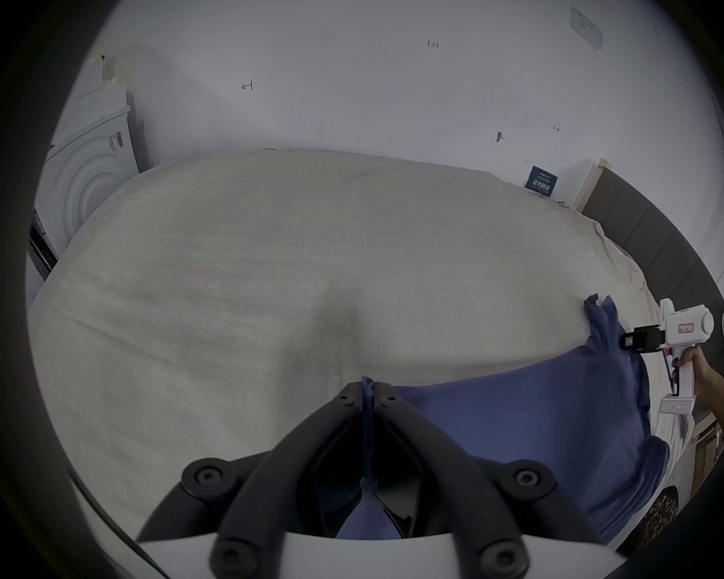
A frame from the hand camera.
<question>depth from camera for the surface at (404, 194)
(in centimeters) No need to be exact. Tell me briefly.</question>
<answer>Somewhere near 46 cm.</answer>
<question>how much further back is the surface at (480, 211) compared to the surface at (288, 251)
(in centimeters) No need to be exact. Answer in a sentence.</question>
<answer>My estimate is 17 cm.</answer>
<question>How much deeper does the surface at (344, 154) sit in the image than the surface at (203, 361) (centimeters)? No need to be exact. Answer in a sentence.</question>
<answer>My estimate is 48 cm.</answer>
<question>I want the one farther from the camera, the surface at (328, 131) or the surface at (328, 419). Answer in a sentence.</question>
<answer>My answer is the surface at (328, 131).</answer>
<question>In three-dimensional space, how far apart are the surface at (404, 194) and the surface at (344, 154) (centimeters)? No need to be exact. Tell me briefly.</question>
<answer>35 cm</answer>
